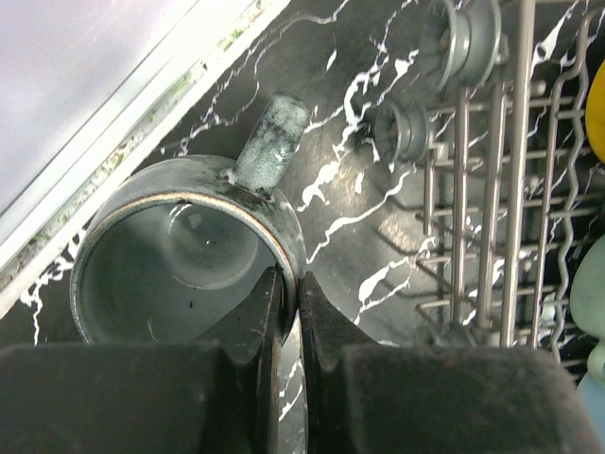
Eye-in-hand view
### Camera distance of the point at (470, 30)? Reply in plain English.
Maybe 0.115 m.

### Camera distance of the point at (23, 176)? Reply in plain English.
Maybe 0.220 m.

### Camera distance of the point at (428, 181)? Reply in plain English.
Maybe 0.185 m.

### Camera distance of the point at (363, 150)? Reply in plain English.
Maybe 0.214 m.

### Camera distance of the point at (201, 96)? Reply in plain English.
Maybe 0.202 m.

